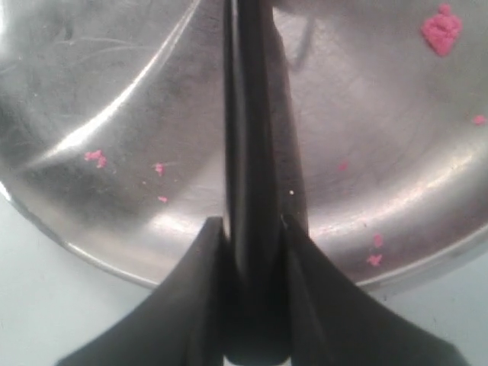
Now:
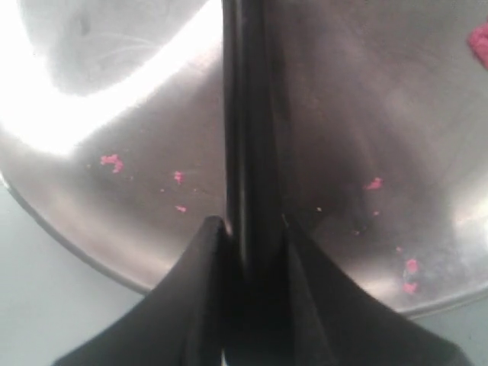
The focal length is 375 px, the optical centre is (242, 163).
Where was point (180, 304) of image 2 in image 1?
on the gripper
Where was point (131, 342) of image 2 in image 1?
on the gripper
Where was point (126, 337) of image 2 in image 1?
on the gripper
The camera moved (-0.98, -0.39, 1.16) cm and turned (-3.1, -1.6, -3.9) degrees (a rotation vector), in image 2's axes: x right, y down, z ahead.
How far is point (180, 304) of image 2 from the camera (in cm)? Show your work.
Match in image 1: it moves with the camera, so can't triangulate
Depth by eye: about 8.1 cm
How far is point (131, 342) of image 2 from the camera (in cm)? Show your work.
Match in image 1: it moves with the camera, so can't triangulate
Depth by eye: about 6.8 cm
